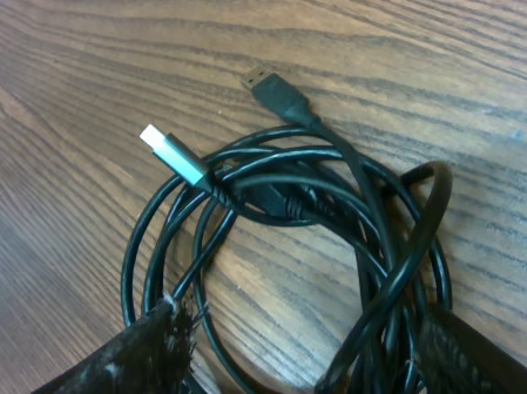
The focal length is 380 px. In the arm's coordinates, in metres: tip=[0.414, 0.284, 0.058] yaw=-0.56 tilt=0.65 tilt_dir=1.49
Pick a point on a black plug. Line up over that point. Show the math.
Black plug: at (279, 96)
Going straight down, the gripper lands at: (358, 289)
Error right in the image ≈ -0.036 m
Error up in the image ≈ 0.085 m
Image right, in the arm's axes = (cos(yaw), sin(yaw)) = (cos(-0.56), sin(-0.56)) = (0.847, -0.531)
Image up, in the arm's axes = (-sin(yaw), cos(yaw)) = (0.531, 0.847)
Move = error right * image right + error up * image up = -0.036 * (0.847, -0.531) + 0.085 * (0.531, 0.847) = (0.015, 0.091) m
New position = tip + move = (0.414, 0.284) + (0.015, 0.091) = (0.429, 0.375) m
Distance to move = sqrt(0.015^2 + 0.091^2) = 0.092 m
Lined up before the move (within 0.02 m)? 0.092 >= 0.02, so no
